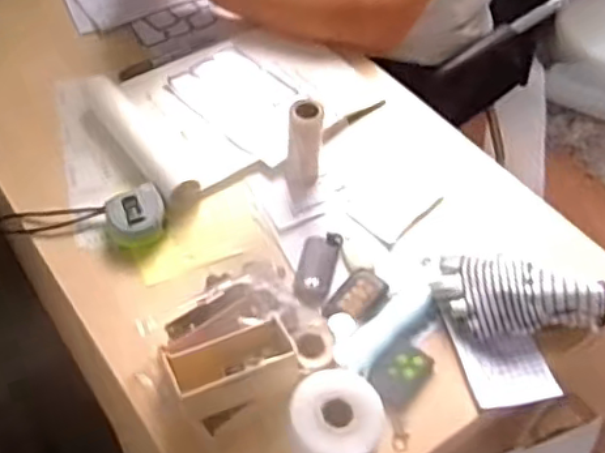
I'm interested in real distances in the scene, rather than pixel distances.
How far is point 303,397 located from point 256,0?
580mm

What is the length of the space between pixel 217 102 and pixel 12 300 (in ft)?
2.723

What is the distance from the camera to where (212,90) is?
0.944 m

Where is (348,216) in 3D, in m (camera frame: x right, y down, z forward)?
(0.047, -0.012, 0.828)

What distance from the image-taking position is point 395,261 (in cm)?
80.9

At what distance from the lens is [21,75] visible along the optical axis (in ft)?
3.066

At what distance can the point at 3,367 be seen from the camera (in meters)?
1.481

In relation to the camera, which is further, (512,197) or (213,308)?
(512,197)

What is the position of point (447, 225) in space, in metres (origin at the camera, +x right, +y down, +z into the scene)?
(0.153, -0.003, 0.840)

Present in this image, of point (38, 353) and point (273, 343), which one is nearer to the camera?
point (273, 343)

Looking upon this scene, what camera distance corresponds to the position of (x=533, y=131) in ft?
6.056

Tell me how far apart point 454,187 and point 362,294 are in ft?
0.621

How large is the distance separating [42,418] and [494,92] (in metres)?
1.096

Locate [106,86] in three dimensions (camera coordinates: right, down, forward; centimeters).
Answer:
(-23.8, -17.0, 88.7)

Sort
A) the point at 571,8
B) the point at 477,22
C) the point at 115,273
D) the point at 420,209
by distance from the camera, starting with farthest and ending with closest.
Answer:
the point at 571,8
the point at 477,22
the point at 420,209
the point at 115,273

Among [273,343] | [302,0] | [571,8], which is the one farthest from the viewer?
[571,8]

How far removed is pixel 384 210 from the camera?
2.792 feet

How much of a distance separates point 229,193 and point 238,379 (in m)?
0.246

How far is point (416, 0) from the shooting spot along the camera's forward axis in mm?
1001

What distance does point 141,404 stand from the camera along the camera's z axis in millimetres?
695

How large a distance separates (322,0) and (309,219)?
32.3 centimetres

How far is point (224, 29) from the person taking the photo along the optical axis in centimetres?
100.8

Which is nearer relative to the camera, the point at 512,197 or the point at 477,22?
the point at 512,197
